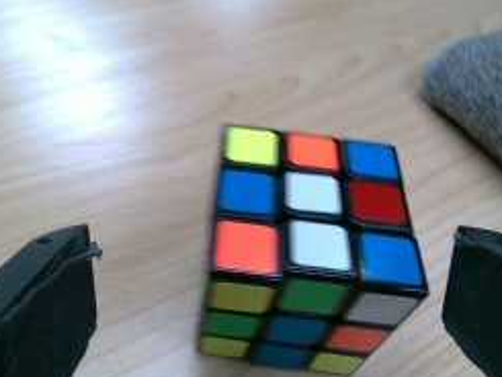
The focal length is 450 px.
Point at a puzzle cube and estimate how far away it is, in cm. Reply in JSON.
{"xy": [308, 246], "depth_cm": 11.2}
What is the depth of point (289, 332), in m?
0.131
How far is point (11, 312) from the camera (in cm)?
6.9
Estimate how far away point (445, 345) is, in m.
0.164
